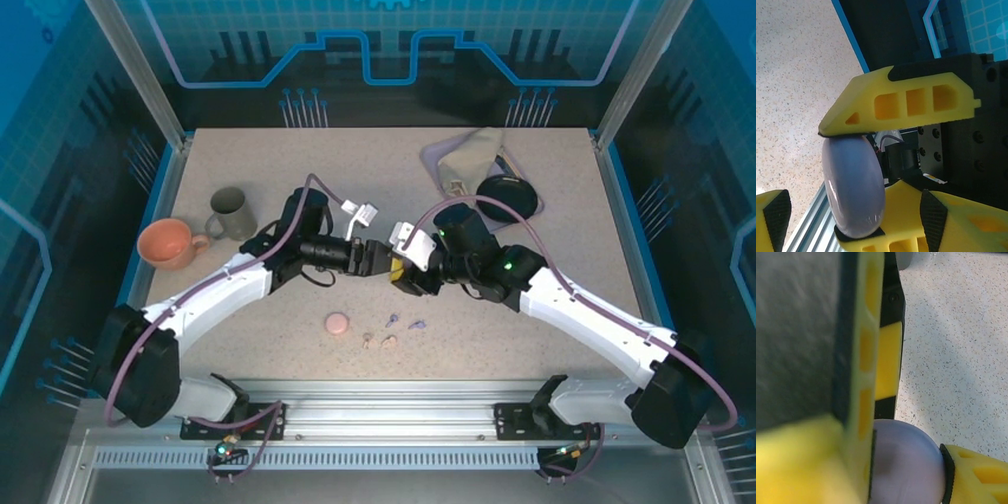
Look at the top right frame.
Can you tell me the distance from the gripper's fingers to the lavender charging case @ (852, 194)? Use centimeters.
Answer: 1.9cm.
